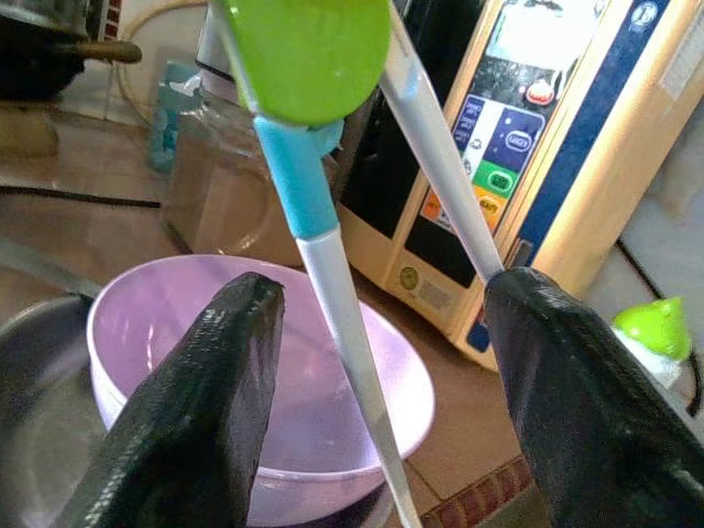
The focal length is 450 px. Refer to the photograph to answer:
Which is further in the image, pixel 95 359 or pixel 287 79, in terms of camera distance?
pixel 95 359

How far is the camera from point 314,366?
0.25 meters

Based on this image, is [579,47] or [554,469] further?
[579,47]

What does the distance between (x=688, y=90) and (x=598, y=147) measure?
7.0 centimetres

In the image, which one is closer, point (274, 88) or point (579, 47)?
point (274, 88)

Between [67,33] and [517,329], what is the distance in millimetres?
498

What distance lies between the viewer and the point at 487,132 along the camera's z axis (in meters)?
0.32

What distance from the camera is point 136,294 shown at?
7.54 inches

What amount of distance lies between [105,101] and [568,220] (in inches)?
26.02

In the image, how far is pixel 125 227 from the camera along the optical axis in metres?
0.38

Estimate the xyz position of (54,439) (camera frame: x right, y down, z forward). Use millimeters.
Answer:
(-124, 75, 184)

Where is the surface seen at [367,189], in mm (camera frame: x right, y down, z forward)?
(16, -64, 412)

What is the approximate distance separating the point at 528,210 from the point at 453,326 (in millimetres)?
102

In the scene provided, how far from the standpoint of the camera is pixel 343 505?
0.502 feet

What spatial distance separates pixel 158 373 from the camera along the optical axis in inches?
2.54

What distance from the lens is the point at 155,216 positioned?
1.390 ft

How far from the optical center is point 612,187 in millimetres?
285

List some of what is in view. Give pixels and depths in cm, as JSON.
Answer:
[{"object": "lilac bowl", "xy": [314, 402], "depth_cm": 24.1}, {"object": "utensils", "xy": [331, 254], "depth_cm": 7.2}]
